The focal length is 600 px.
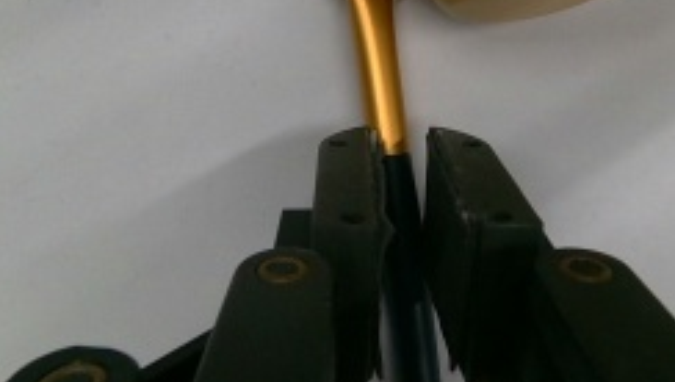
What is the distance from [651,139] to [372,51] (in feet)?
0.183

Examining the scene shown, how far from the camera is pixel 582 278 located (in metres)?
0.069

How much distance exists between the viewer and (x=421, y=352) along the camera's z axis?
0.322 feet

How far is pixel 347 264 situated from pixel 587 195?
0.059 metres

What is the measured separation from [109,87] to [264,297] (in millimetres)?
63

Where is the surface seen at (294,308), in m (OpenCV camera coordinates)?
(-0.004, 0.013, 0.065)

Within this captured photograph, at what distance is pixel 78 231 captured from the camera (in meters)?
0.109

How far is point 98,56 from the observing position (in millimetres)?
110

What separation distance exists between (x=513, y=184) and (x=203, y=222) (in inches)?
2.20

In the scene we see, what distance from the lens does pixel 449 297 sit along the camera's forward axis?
0.272ft

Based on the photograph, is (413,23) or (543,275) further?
(413,23)

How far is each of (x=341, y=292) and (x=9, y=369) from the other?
7.0 cm

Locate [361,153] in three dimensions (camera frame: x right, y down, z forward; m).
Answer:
(0.004, -0.006, 0.091)

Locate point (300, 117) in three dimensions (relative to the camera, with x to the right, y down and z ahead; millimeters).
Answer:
(-7, -13, 111)

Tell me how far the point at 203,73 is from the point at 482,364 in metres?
0.070

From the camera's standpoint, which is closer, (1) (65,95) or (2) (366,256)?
(2) (366,256)

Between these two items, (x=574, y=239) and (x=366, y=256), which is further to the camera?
(x=574, y=239)

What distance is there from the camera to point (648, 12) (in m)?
0.112

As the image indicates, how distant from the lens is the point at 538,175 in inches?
4.37

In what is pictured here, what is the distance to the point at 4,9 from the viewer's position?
110 mm

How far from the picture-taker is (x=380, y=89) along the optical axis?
0.106m
